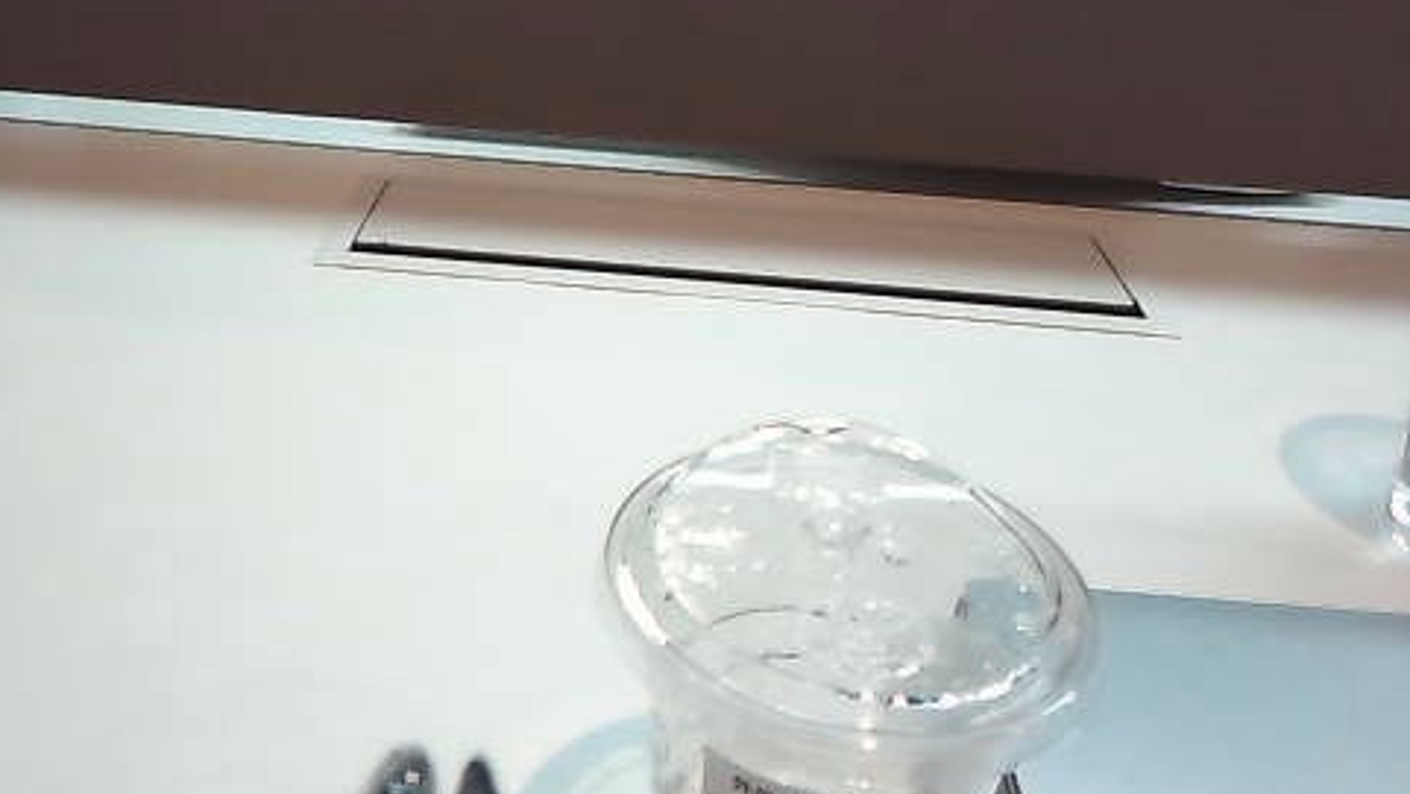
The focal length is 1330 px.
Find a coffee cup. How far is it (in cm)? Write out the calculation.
Location: (842, 710)
Endpoints: (652, 695), (1077, 695)
Apparent size = 1077 - 652 = 425 px
Physical size ≈ 7.5 cm
Depth = focal length * physical size / apparent size = 1330 * 7.5 / 425 = 23.5 cm
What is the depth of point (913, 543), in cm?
26.5
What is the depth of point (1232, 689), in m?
0.37
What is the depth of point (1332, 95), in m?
0.69
